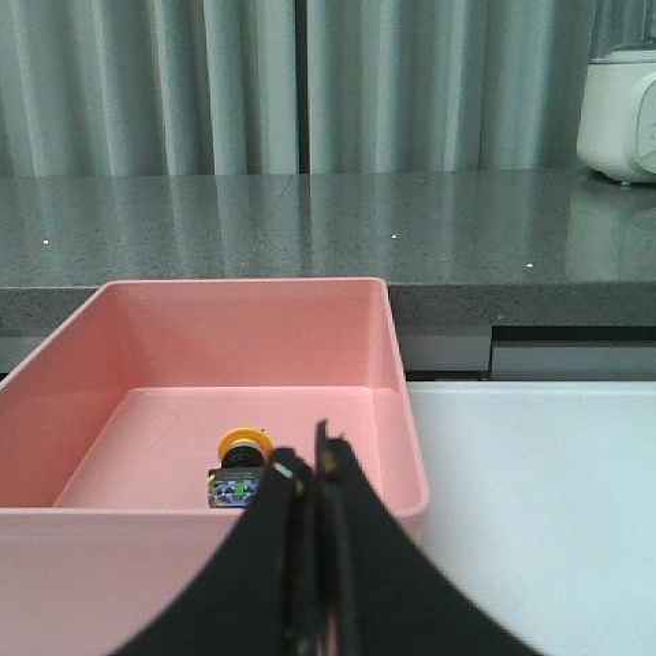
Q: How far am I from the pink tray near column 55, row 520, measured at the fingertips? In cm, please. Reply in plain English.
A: Straight-line range from the fingertips to the pink tray: 21 centimeters.
